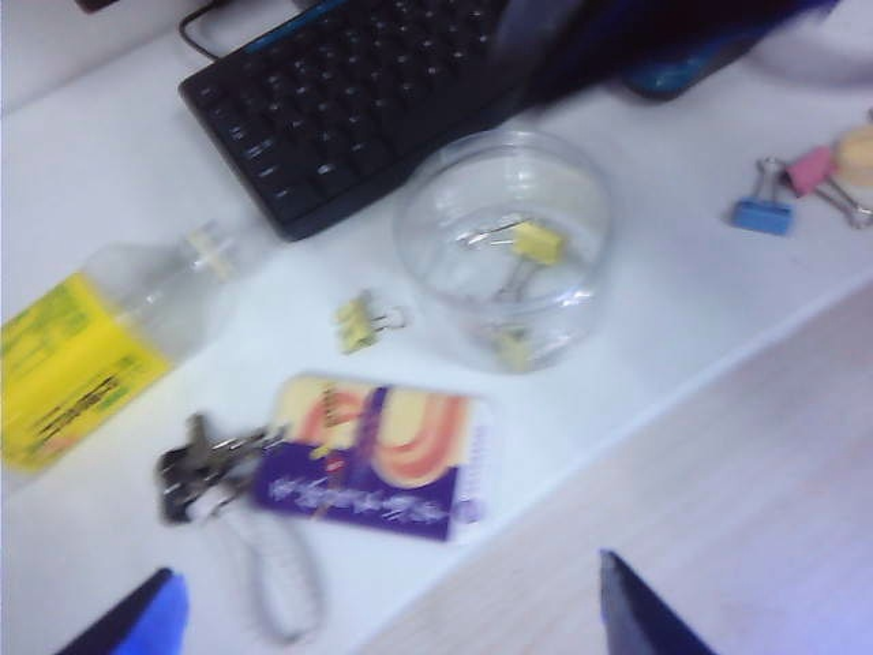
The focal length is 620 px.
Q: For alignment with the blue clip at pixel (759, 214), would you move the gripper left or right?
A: right
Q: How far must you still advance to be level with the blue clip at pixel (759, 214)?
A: around 9.6 in
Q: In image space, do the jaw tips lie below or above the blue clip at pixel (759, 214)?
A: below
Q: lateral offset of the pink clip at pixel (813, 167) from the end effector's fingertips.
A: right 7.8 in
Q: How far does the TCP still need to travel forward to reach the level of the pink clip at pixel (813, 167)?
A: around 10.3 in
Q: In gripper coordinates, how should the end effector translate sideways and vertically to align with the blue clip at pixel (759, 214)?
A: right 6.5 in, down 0.9 in
